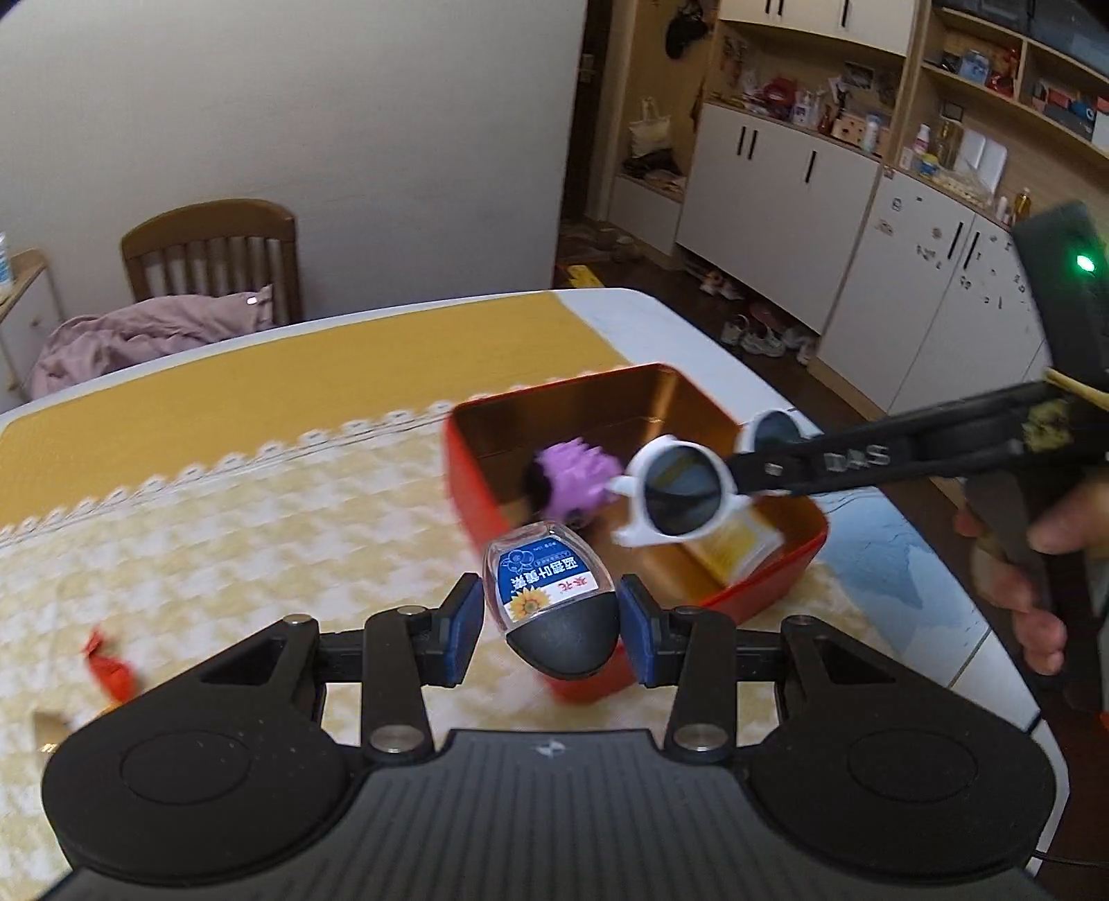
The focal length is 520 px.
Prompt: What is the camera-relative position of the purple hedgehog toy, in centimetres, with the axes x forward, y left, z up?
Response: [30.7, -1.0, -0.9]

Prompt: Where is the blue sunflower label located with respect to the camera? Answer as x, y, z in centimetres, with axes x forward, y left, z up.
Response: [14.6, 0.3, -3.2]

